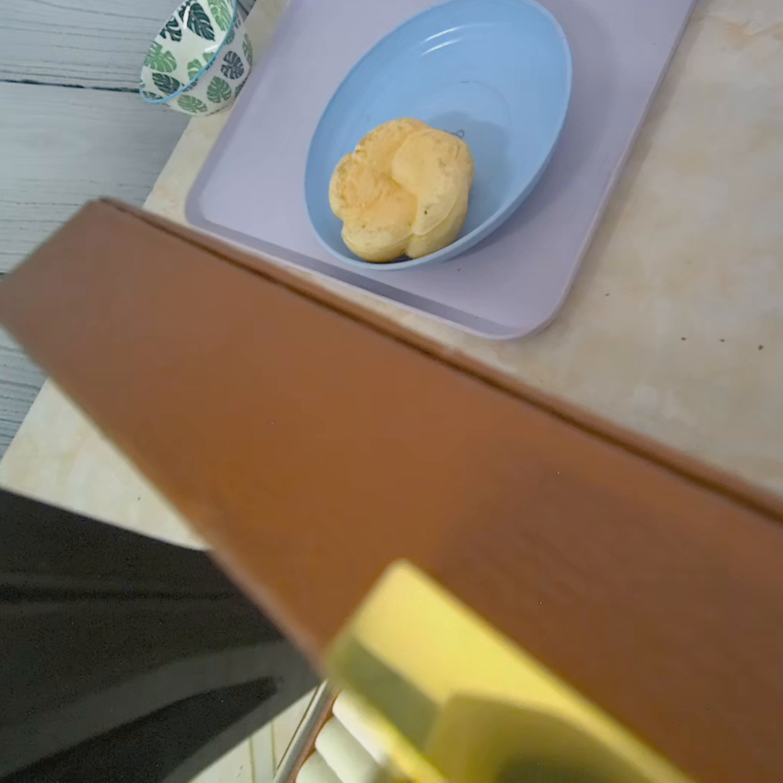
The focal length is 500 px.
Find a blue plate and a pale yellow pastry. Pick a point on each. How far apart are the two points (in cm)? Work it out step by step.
Blue plate: pixel (469, 68), depth ≈ 34.8 cm
Pale yellow pastry: pixel (400, 186), depth ≈ 30.7 cm
Difference across the image ≈ 10.1 cm
Depth difference = 34.8 - 30.7 = 4.1 cm
Total distance = √(difference across the image² + depth difference²) = √(10.1² + 4.1²) = 10.9 cm
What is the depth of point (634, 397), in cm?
24.8
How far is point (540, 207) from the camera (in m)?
0.296
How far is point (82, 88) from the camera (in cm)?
47.9
